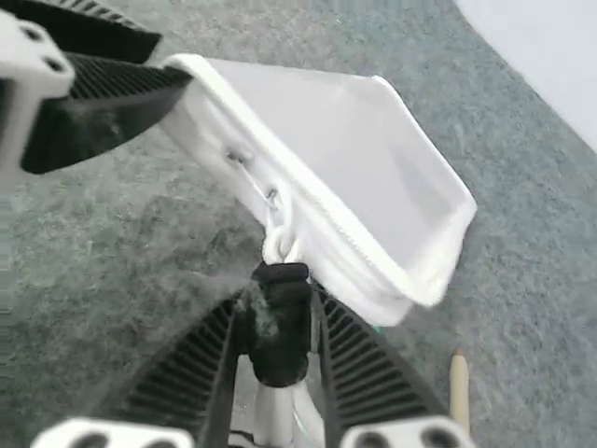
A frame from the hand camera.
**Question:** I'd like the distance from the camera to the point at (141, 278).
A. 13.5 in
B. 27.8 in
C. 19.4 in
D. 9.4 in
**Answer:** D

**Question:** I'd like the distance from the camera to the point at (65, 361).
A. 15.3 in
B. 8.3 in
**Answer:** B

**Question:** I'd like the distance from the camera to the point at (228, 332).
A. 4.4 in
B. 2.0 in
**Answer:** A

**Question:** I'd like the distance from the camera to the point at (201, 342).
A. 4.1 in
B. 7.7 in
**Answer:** A

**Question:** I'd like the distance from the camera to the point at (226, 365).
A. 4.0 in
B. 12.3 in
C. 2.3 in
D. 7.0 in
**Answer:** A

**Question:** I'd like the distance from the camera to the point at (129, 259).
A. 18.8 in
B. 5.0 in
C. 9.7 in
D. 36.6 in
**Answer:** C

